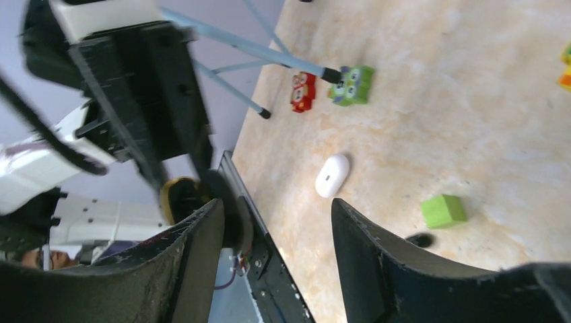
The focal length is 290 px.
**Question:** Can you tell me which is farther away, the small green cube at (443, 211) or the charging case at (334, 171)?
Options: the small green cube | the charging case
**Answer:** the charging case

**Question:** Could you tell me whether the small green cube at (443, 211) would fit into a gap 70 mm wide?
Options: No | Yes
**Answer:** Yes

